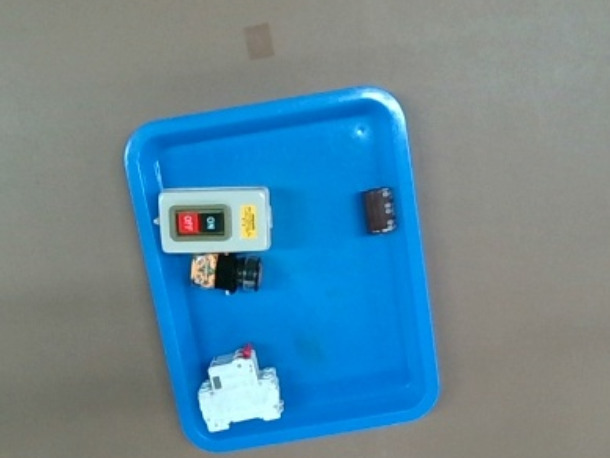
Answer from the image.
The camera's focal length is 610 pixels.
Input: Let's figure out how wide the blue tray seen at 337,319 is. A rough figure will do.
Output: My estimate is 26 cm.
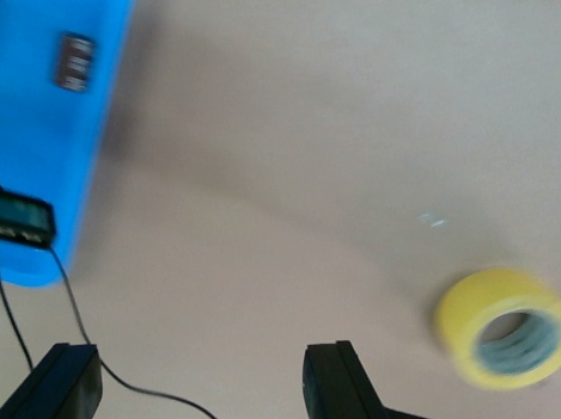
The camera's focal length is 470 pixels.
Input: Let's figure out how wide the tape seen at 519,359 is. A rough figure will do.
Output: My estimate is 11 cm.
